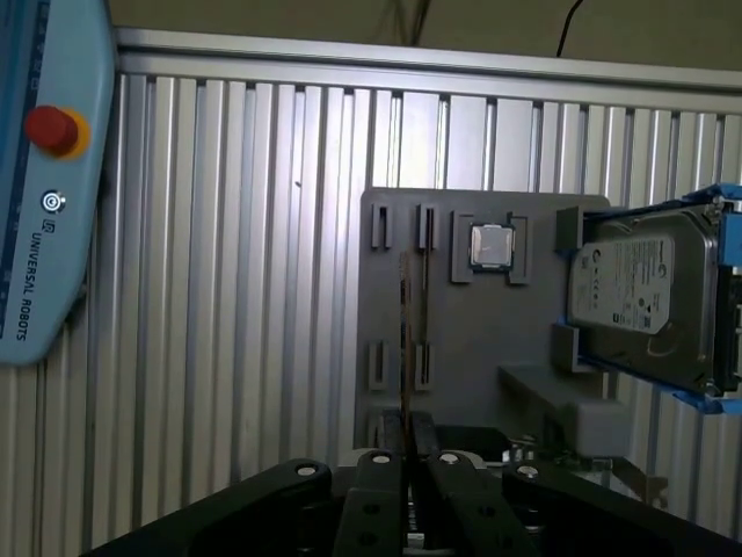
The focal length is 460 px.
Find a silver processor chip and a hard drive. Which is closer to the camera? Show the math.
Silver processor chip: pixel (490, 252), depth ≈ 36.2 cm
Hard drive: pixel (655, 290), depth ≈ 27.1 cm
Compare the depths: 27.1 < 36.2
Closer to the camera: hard drive
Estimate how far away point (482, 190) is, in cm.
37.4
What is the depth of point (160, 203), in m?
0.37
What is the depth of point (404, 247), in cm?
37.0
